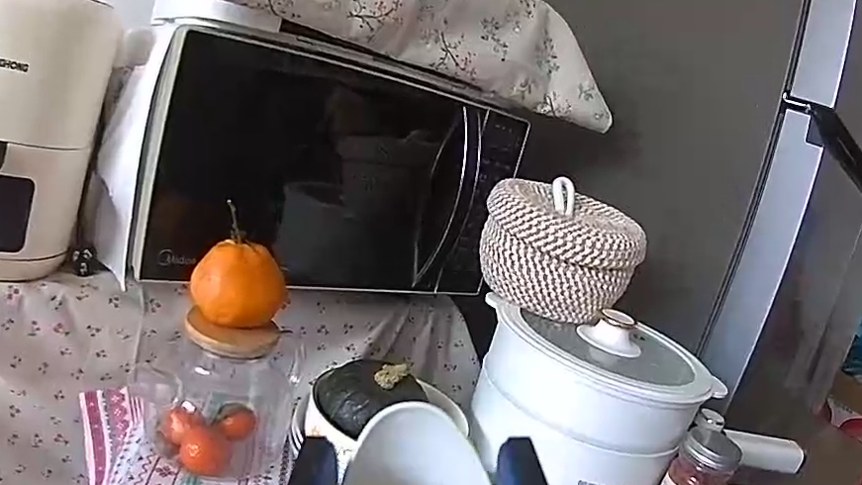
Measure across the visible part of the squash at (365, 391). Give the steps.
Actual span: about 8.3 cm
Endpoints: (324, 414), (410, 368)
Span in the image = sqrt((410 - 324)^2 + (414 - 368)^2) = 98 px
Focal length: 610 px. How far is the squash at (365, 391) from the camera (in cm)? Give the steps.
Depth = focal length * actual span / span in the image = 610 * 8.3 / 98 = 51.7 cm
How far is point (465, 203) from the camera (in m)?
0.72
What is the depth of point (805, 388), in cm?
101.2
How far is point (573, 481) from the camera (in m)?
0.51
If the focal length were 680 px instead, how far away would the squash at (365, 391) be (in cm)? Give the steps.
Depth = focal length * actual span / span in the image = 680 * 8.3 / 98 = 57.6 cm
